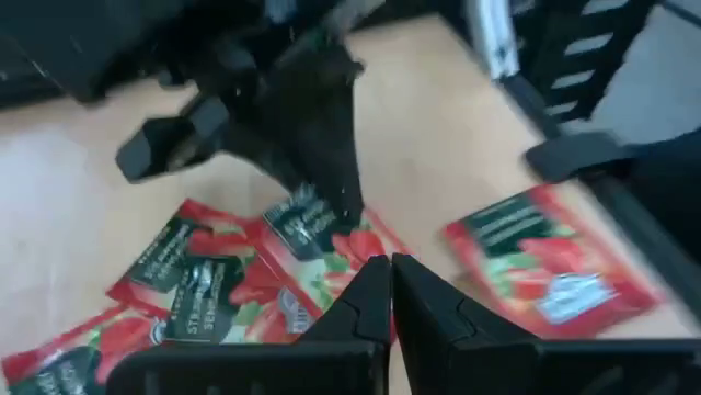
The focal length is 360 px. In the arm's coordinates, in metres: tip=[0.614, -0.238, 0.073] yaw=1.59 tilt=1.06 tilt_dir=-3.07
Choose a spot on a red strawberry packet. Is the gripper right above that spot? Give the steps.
Red strawberry packet: pixel (565, 290)
Going straight down, the gripper lands at: (389, 338)
Error right in the picture ~ 0.079 m
Error up in the picture ~ 0.015 m
Picture right, in the arm's axes = (cos(yaw), sin(yaw)) = (cos(1.59), sin(1.59)) = (-0.019, 1.000)
Picture up, in the arm's axes = (-sin(yaw), cos(yaw)) = (-1.000, -0.019)
Move = error right * picture right + error up * picture up = 0.079 * (-0.019, 1.000) + 0.015 * (-1.000, -0.019) = (-0.017, 0.079) m
Target = tip + move = (0.614, -0.238) + (-0.017, 0.079) = (0.597, -0.159) m
Distance to move = sqrt((-0.017)**2 + 0.079**2) = 0.081 m
Lined up (within 0.02 m)? 0.081 >= 0.02, so no
